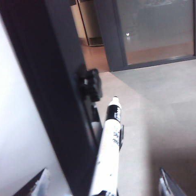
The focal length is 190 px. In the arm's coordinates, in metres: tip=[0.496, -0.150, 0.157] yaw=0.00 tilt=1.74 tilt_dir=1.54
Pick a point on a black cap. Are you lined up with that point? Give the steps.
Black cap: at (114, 112)
Spot straight below the gripper: (110, 191)
Gap right in the image ≈ -0.001 m
Gap up in the image ≈ 0.076 m
Image right, in the arm's axes = (cos(yaw), sin(yaw)) = (cos(0.00), sin(0.00)) = (1.000, 0.000)
Image up, in the arm's axes = (-sin(yaw), cos(yaw)) = (0.000, 1.000)
Move = gap right × image right + gap up × image up = -0.001 × (1.000, 0.000) + 0.076 × (0.000, 1.000) = (-0.001, 0.076) m
New position = tip + move = (0.496, -0.150) + (-0.001, 0.076) = (0.495, -0.074) m
Length of the move = √((-0.001)² + 0.076²) = 0.076 m
Lined up (within 0.02 m)? 0.076 ≥ 0.02, so no
